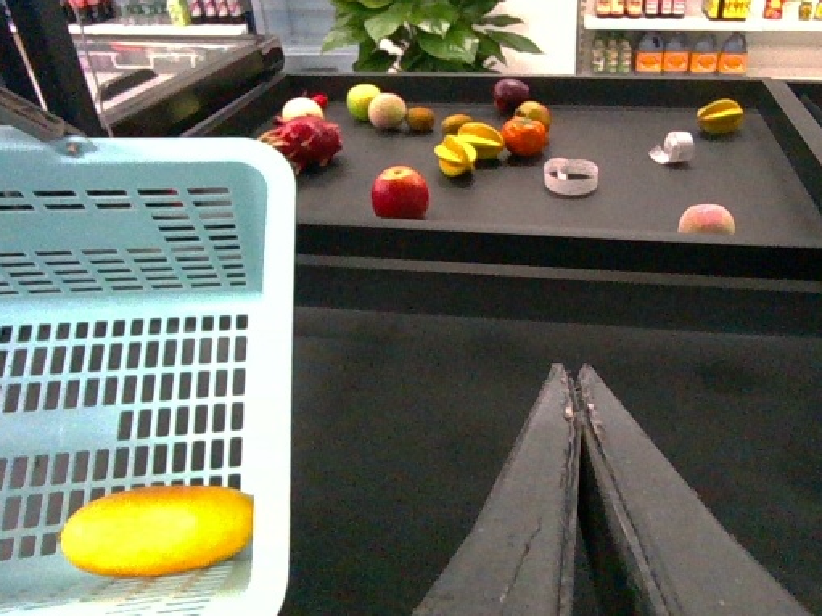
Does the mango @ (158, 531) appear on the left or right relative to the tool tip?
left
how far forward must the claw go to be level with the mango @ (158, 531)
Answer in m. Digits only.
0.178
